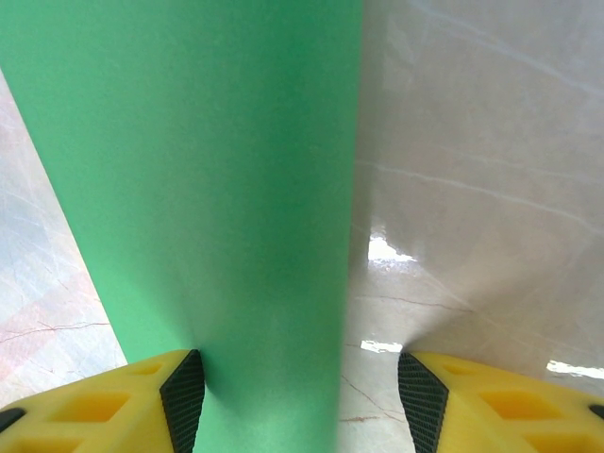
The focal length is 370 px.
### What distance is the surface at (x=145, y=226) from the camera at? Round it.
About 9 cm.

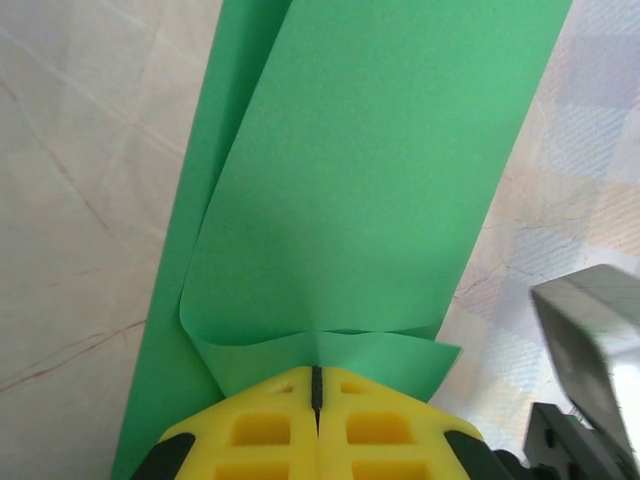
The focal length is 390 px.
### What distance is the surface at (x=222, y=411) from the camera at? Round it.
About 7 cm.

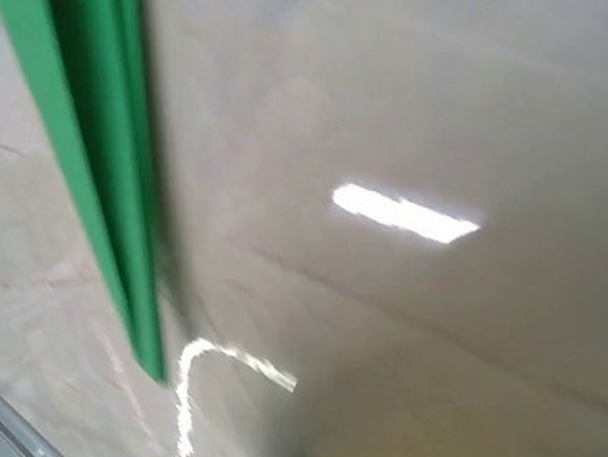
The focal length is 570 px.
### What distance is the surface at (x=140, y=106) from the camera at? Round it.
About 9 cm.

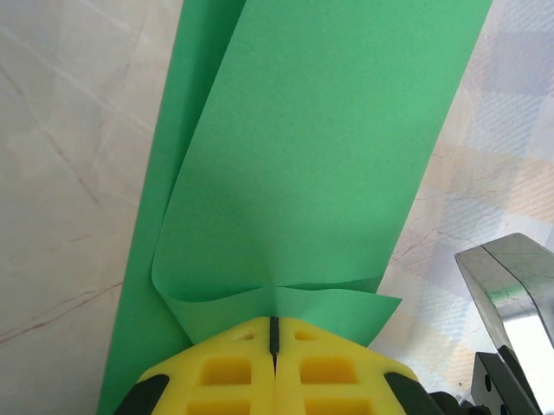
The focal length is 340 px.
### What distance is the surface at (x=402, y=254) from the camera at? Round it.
About 14 cm.

